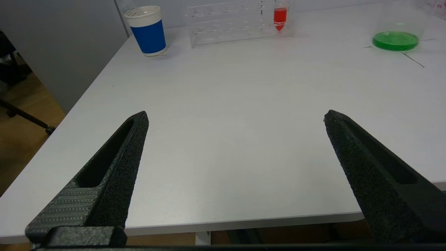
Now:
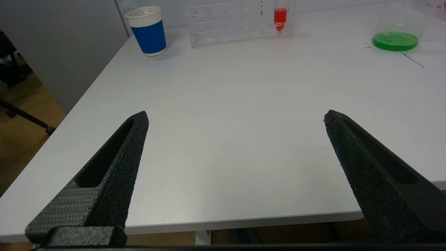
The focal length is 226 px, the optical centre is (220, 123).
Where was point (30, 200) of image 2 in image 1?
[29, 201]
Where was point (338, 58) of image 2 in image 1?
[338, 57]
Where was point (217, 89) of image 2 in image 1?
[217, 89]
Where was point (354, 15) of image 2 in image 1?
[354, 14]
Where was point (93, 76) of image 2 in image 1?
[92, 76]
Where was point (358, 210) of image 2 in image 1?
[358, 210]
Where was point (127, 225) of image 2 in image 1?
[127, 225]
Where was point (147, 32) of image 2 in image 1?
[147, 32]
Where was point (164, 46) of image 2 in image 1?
[164, 46]
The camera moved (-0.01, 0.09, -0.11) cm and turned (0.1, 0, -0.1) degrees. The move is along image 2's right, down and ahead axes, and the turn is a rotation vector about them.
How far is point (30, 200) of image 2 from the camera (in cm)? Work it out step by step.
In image 1: (29, 201)
Lens distortion: small
Corrected for the turn = (29, 201) rotated by (-0.1, 0, 0.1) degrees = (29, 201)
Parallax in x = 29 - 30 = -1 px, too small to triangulate
Depth by eye ≈ 26.1 cm
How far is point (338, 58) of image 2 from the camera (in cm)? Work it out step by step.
In image 1: (338, 57)
Lens distortion: small
Corrected for the turn = (338, 57) rotated by (-0.1, 0, 0.1) degrees = (338, 58)
Parallax in x = 338 - 338 = 0 px, too small to triangulate
Depth by eye ≈ 42.1 cm
